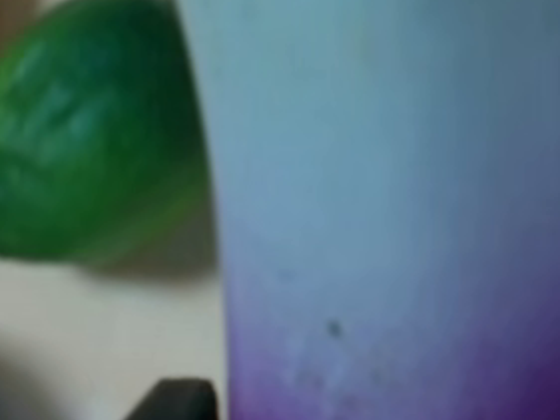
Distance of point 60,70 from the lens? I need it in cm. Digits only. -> 30.7
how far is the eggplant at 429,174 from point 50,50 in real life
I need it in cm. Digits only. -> 23.3
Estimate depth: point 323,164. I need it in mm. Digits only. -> 92
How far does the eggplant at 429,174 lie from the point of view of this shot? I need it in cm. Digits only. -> 9.0
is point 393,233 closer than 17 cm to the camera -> yes
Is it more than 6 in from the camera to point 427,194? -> no
